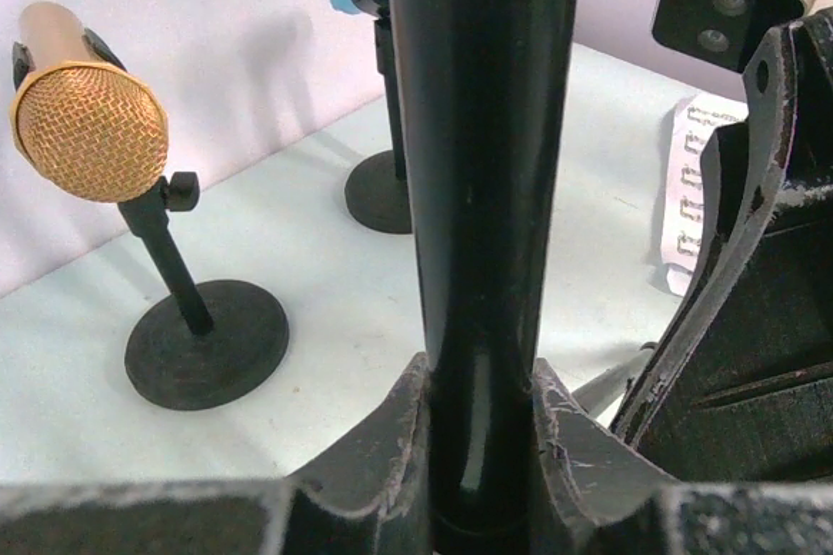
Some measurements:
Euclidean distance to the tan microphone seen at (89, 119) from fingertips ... 16.8 centimetres
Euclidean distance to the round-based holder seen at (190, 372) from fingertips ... 34.4 centimetres
